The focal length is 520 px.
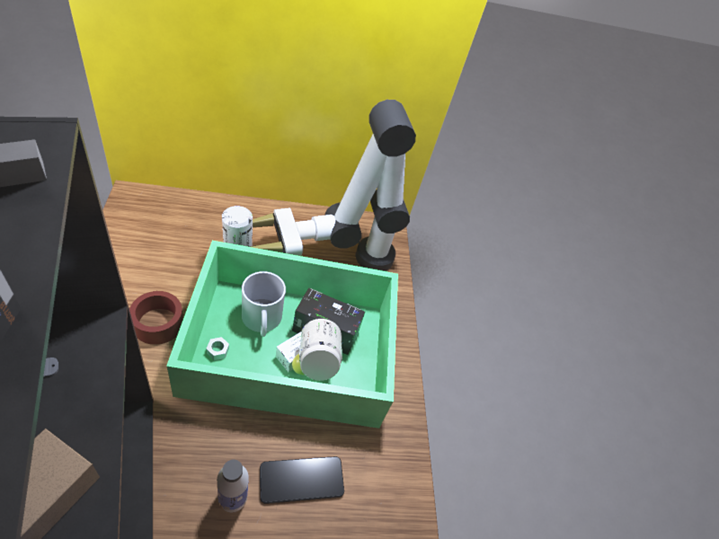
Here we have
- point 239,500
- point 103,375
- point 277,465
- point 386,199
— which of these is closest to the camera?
point 103,375

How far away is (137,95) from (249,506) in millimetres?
871

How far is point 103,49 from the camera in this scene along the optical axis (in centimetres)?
104.4

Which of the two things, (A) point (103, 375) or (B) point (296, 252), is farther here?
(B) point (296, 252)

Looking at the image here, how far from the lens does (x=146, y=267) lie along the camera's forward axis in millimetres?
1155

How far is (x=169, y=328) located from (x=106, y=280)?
357 millimetres

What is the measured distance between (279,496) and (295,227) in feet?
1.817

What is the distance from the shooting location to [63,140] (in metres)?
0.478

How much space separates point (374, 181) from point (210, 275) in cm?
38.8

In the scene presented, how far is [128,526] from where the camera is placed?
82.4cm

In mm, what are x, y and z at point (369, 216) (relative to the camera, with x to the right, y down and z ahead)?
(28, -144, 1392)

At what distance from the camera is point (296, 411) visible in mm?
986

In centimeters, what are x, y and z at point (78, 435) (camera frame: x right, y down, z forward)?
(-33.0, 19.5, 60.7)

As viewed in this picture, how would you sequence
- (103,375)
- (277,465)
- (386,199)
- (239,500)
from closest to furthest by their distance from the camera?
(103,375) → (239,500) → (277,465) → (386,199)

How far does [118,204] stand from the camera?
49.44 inches

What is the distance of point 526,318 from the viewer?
2.440 metres

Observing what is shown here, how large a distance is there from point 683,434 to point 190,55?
92.68 inches

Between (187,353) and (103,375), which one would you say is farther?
(187,353)

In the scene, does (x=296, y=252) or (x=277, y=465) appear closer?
(x=277, y=465)

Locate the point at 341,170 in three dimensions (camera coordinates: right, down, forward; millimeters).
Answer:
(-46, -248, 1292)

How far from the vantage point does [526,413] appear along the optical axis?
211.5 cm

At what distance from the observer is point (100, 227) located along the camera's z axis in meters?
0.606

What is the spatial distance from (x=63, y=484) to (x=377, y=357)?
664 millimetres
